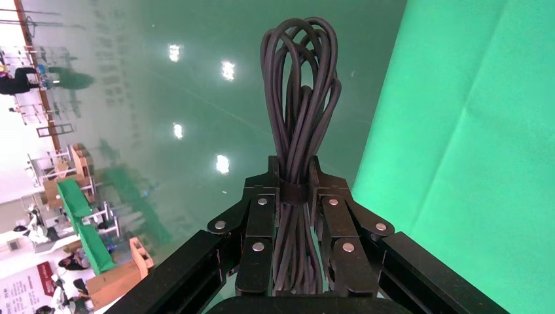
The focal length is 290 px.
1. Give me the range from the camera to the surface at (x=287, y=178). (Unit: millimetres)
154 millimetres.
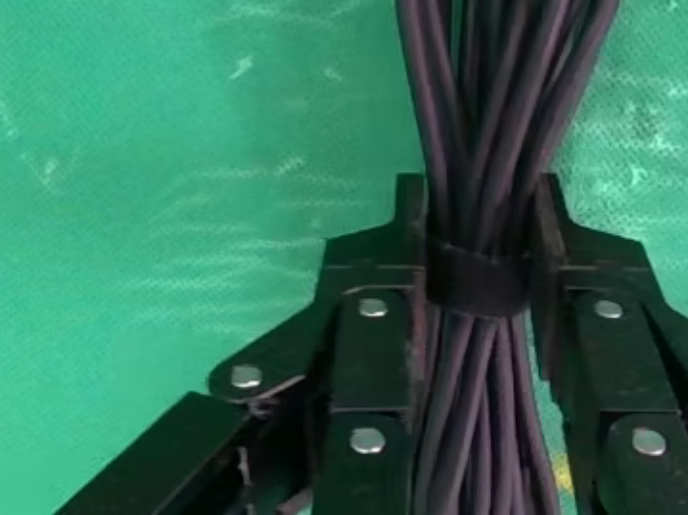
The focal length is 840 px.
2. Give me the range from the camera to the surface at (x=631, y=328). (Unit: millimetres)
113 millimetres.
